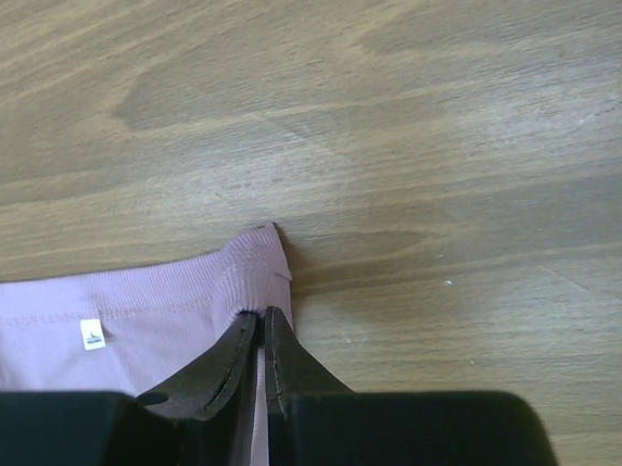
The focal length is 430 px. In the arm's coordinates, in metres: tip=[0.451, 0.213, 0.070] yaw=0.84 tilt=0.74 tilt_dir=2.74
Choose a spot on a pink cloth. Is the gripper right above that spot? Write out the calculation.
Pink cloth: pixel (10, 336)
Spot straight below the gripper: (282, 300)
Error right in the picture ≈ -0.159 m
Error up in the picture ≈ -0.032 m
Picture right, in the arm's axes = (cos(yaw), sin(yaw)) = (cos(0.84), sin(0.84)) = (0.667, 0.745)
Picture up, in the arm's axes = (-sin(yaw), cos(yaw)) = (-0.745, 0.667)
Move = error right · picture right + error up · picture up = -0.159 · (0.667, 0.745) + (-0.032) · (-0.745, 0.667) = (-0.082, -0.140) m
New position = tip + move = (0.451, 0.213) + (-0.082, -0.140) = (0.369, 0.073) m
Length of the move = √((-0.082)² + (-0.140)²) = 0.162 m
Lined up (within 0.02 m)? 0.162 ≥ 0.02, so no
